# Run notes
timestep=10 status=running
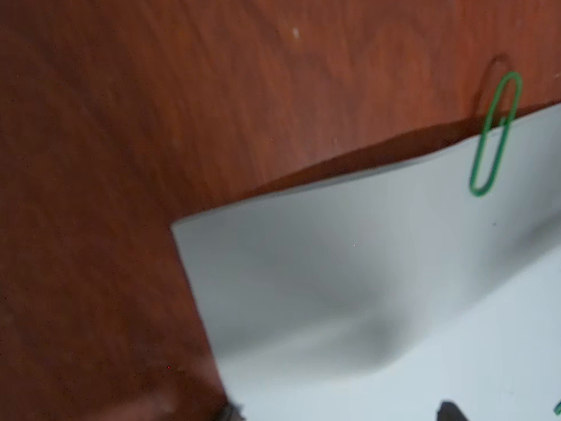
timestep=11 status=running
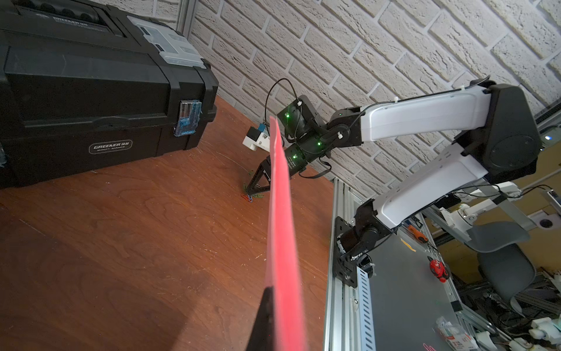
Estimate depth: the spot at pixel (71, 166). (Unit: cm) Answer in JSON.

{"estimate_cm": 30.0}

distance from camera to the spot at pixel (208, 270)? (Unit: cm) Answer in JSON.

{"estimate_cm": 33.6}

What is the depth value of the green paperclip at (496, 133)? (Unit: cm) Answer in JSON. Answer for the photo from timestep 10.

{"estimate_cm": 9.0}

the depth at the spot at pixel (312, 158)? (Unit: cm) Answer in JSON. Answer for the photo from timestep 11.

{"estimate_cm": 43.9}

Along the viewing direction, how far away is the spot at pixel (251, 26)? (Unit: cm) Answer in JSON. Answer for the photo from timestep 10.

{"estimate_cm": 6.5}

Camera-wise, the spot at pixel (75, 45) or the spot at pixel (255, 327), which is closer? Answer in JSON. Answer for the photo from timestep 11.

{"estimate": "spot at pixel (255, 327)"}

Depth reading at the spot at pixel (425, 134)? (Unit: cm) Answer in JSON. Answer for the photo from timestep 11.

{"estimate_cm": 63.0}

